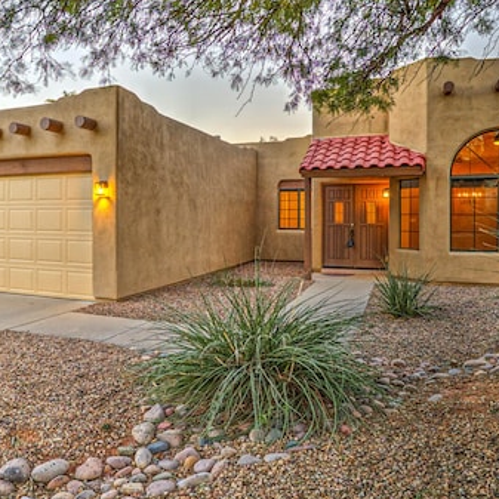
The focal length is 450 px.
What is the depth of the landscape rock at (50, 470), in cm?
254.5
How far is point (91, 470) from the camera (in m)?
2.562
